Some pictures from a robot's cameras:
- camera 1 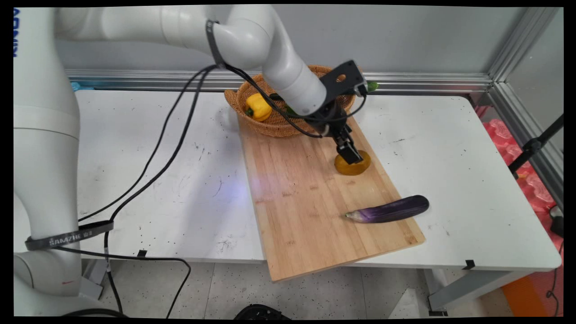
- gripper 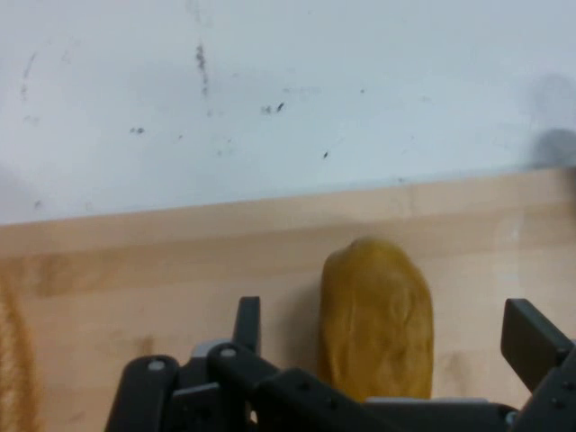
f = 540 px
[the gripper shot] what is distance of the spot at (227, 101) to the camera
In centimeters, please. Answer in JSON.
{"value_cm": 33.8}

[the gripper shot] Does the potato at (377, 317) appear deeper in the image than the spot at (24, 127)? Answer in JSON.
{"value": false}

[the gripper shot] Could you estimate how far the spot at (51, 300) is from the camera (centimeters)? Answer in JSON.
{"value_cm": 28.4}

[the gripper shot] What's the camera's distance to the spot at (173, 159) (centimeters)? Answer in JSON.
{"value_cm": 32.7}

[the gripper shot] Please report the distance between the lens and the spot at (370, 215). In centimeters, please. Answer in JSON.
{"value_cm": 28.7}

